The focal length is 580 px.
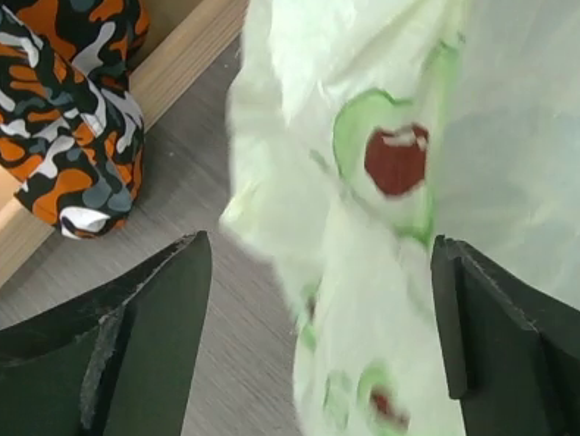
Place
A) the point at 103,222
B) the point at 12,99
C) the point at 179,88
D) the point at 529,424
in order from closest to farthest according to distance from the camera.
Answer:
the point at 529,424
the point at 12,99
the point at 103,222
the point at 179,88

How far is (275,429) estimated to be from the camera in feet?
1.44

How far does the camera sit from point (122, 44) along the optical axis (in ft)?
1.59

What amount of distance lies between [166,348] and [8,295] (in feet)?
1.58

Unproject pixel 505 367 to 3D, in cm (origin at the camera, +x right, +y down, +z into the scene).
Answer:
(3.5, 2.4, 9.1)

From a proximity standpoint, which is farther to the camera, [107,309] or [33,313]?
[33,313]

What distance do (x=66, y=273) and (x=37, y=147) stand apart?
11.6 centimetres

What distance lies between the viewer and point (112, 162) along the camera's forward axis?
44.6 cm

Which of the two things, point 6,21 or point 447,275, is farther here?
point 6,21

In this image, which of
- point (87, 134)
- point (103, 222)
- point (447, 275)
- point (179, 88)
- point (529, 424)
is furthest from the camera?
point (179, 88)

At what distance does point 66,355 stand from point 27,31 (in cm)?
30.3

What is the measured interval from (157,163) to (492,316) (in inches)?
18.80

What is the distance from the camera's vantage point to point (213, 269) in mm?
494

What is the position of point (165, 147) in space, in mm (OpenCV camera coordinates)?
(-116, -67, 547)

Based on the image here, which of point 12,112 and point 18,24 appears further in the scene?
point 12,112

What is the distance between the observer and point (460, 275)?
11.9 cm

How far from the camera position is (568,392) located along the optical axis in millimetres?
70

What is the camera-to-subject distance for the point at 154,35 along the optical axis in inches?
22.92

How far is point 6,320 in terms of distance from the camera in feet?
1.75

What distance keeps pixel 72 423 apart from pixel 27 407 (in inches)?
0.51

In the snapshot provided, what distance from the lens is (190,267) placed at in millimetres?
135

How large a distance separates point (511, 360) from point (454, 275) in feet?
0.11

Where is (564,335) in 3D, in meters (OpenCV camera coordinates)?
(0.039, 0.017, 0.080)
